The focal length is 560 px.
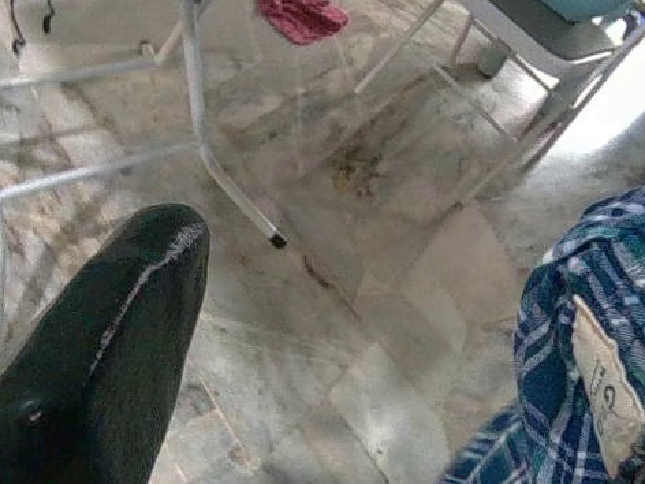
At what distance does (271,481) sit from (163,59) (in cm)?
80.2

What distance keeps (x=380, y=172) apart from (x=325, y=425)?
58.8 centimetres

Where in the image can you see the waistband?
(632,337)

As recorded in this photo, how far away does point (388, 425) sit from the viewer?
948 mm

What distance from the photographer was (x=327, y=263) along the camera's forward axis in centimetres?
107.6

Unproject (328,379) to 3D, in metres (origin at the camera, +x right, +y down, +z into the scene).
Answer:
(0.012, 0.230, 0.953)

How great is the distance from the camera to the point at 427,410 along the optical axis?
985mm

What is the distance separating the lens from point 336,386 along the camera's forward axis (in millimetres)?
952

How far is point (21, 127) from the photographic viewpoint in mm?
1021

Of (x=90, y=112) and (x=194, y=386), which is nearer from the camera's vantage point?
(x=194, y=386)

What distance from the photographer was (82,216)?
96.2 centimetres

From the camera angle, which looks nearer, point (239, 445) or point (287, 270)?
point (239, 445)

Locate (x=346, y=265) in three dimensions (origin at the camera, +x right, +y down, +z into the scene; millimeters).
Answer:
(48, 46, 1087)

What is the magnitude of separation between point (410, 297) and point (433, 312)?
5.5 cm

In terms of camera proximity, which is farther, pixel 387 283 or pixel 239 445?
pixel 387 283

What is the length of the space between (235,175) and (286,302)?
28.7 cm

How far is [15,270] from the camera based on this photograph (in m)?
0.88

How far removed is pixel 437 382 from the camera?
1023 millimetres
